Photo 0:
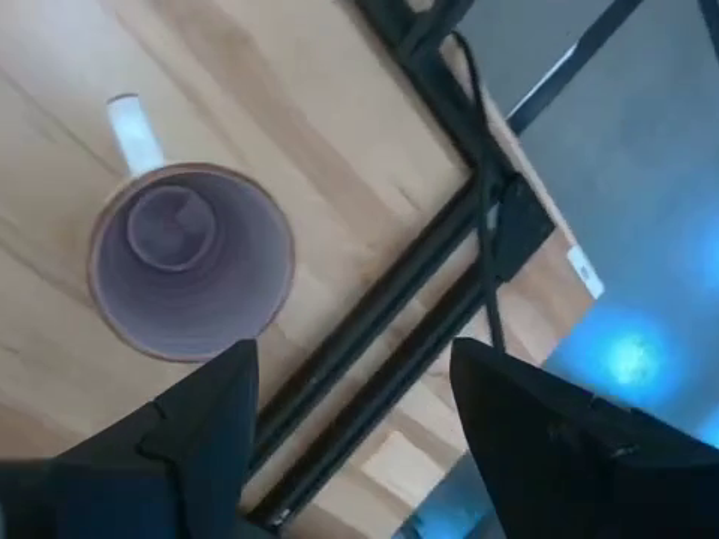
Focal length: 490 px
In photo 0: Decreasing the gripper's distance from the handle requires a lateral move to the left.
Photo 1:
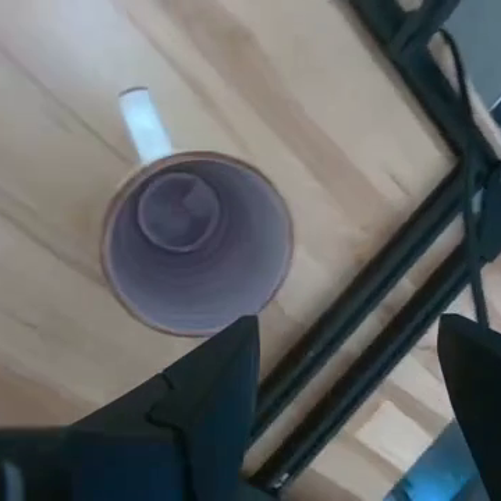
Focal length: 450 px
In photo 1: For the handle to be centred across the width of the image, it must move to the right.
